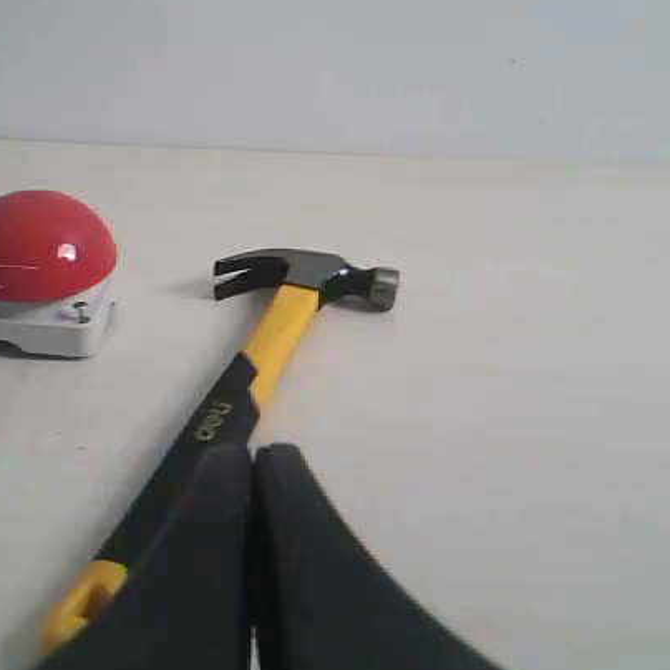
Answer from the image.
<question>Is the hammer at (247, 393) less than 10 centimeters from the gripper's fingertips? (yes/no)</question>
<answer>no</answer>
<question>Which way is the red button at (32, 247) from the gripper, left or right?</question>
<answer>left</answer>
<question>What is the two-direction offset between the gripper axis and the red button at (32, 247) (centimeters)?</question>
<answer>left: 10.8 centimeters; down: 5.9 centimeters</answer>
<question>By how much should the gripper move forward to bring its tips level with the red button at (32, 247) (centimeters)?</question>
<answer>30.2 centimeters</answer>
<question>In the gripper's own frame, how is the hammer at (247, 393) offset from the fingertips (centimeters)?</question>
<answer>right: 0.3 centimeters; down: 11.5 centimeters; forward: 24.7 centimeters</answer>
